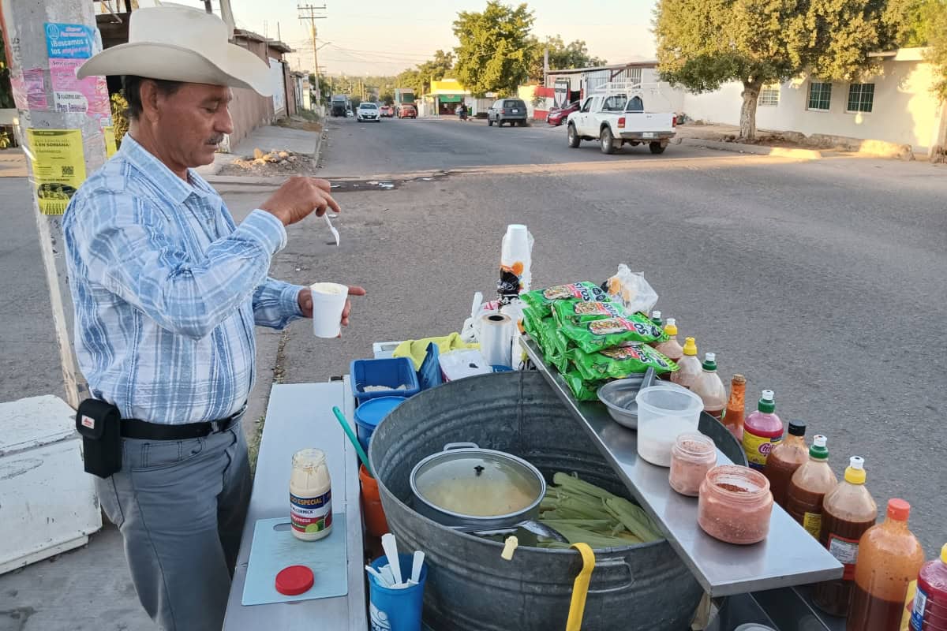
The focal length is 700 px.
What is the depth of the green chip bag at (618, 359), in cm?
205.5
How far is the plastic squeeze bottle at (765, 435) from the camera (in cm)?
225.2
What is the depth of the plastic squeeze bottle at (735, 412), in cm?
252.0
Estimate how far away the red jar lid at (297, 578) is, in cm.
188.7
